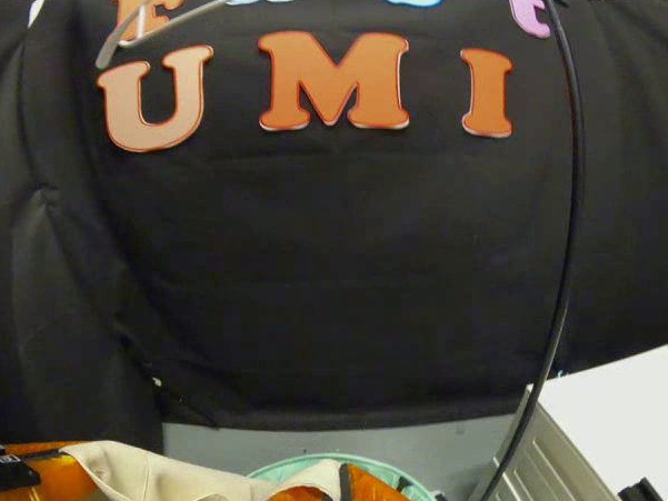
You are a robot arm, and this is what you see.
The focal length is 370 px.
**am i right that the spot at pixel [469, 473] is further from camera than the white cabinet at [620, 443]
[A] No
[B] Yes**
B

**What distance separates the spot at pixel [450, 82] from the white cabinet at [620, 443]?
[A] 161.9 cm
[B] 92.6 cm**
B

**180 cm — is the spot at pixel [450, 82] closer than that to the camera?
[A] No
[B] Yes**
B

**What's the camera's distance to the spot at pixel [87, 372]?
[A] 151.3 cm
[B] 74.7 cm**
B

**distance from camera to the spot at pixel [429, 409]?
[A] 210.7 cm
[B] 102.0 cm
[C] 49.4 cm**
B

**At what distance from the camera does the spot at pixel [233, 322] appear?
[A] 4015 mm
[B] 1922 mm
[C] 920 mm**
C

